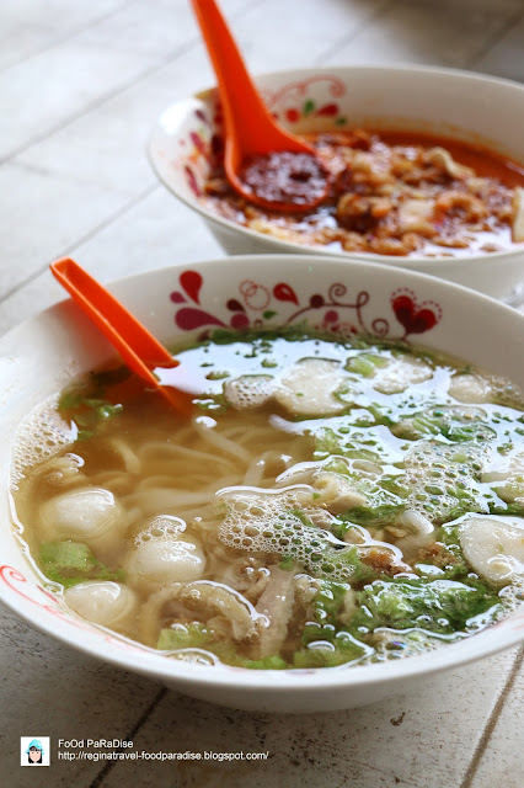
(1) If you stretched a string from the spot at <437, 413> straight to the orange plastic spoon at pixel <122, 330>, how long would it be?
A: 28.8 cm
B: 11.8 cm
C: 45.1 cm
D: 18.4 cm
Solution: B
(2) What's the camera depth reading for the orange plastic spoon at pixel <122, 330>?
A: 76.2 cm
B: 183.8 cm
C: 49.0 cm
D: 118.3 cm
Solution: C
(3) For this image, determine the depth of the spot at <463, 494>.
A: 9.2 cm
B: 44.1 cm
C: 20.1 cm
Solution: B
